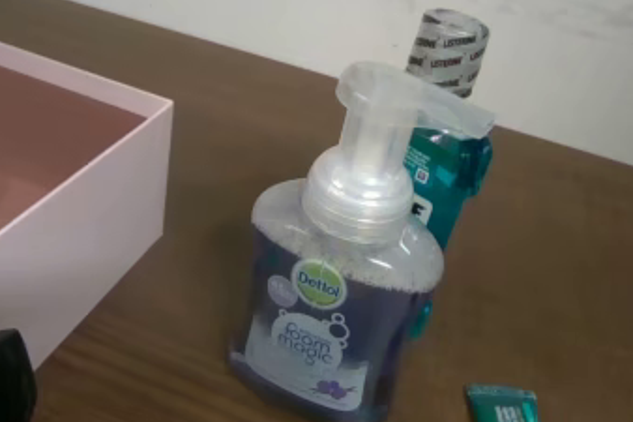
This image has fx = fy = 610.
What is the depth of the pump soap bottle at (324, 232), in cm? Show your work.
Real span ~ 8.0 cm
Edges: (256, 206), (439, 277)
Span in the image = sqrt((439 - 256)**2 + (277 - 206)**2) = 196 px
Distance = focal length * real span / span in the image = 610 * 8.0 / 196 = 24.9 cm
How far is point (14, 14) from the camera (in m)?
0.618
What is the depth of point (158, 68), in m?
0.578
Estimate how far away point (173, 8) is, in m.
0.660
